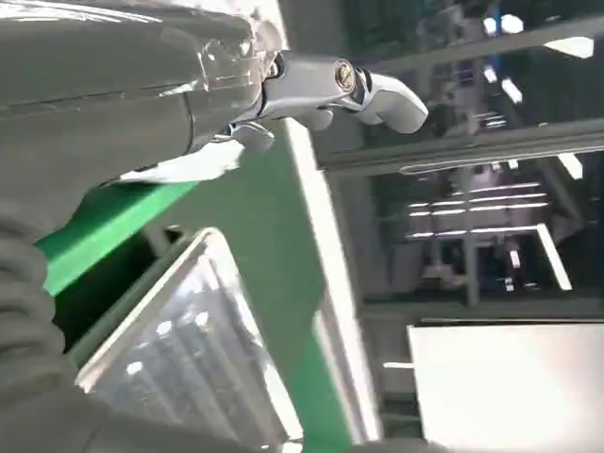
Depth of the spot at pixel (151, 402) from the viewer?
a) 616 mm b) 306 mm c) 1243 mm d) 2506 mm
b
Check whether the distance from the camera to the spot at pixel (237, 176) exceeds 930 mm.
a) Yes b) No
b
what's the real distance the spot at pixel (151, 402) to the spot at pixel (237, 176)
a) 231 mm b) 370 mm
b
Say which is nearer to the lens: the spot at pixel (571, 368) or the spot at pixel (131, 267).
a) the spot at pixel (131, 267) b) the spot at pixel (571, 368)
a
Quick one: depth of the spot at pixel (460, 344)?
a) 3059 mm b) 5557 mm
a
